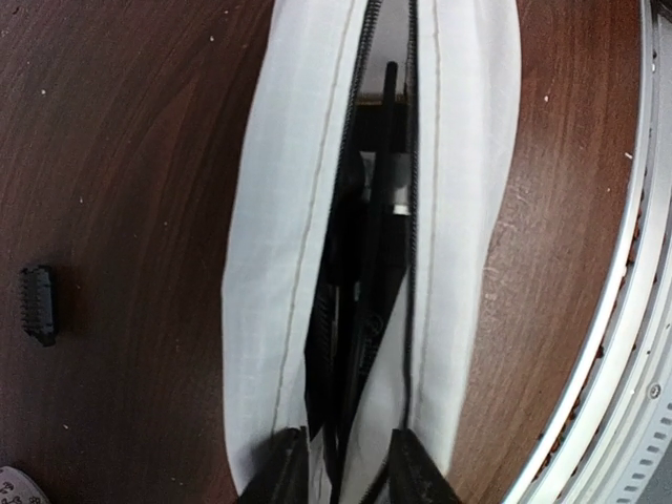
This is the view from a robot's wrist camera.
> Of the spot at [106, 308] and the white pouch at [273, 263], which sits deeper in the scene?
spot at [106, 308]
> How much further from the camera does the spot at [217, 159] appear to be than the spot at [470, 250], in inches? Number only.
4.1
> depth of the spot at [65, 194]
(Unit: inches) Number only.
7.1
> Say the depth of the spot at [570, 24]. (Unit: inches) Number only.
6.7
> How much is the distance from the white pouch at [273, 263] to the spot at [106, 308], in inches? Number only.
6.6
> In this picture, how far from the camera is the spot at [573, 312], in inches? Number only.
6.7
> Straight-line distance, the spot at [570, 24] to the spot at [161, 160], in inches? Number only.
11.0
